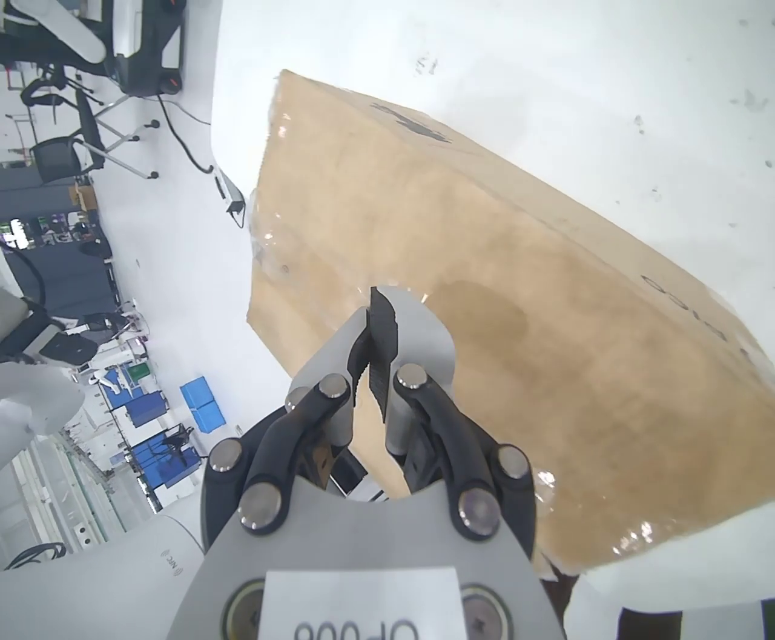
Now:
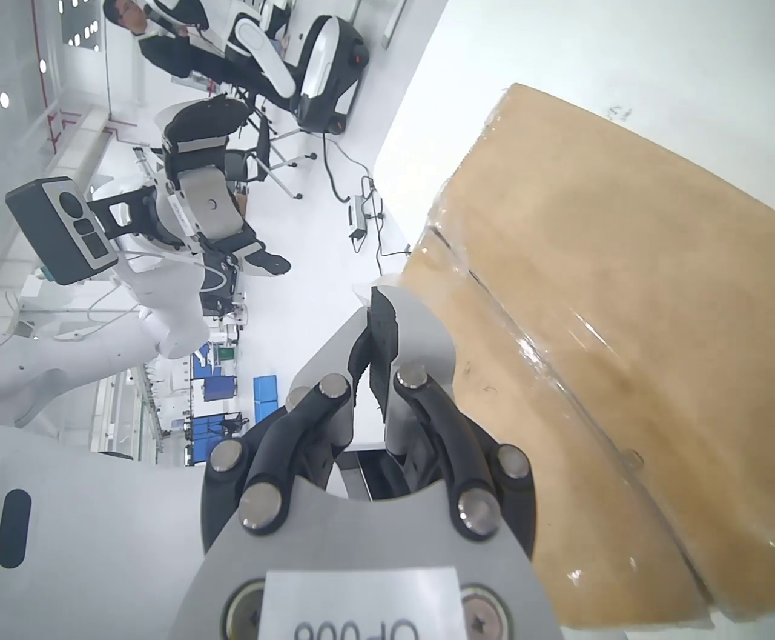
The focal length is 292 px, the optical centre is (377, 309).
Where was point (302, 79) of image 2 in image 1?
[110, 37]
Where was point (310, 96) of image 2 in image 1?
[126, 55]
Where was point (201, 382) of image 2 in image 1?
[123, 409]
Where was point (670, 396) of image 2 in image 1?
[482, 401]
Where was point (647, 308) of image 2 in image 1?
[448, 325]
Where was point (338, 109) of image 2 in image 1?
[166, 64]
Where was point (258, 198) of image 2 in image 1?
[106, 187]
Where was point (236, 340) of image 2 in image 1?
[145, 354]
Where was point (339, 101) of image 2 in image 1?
[165, 54]
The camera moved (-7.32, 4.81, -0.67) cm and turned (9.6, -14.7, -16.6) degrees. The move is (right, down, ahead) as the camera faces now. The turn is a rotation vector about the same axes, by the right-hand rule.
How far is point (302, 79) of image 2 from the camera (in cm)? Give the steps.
In image 1: (110, 37)
Lens distortion: too large to triangulate
Estimated depth ≈ 188.4 cm
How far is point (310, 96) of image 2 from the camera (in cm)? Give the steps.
In image 1: (126, 55)
Lens distortion: too large to triangulate
Estimated depth ≈ 182.1 cm
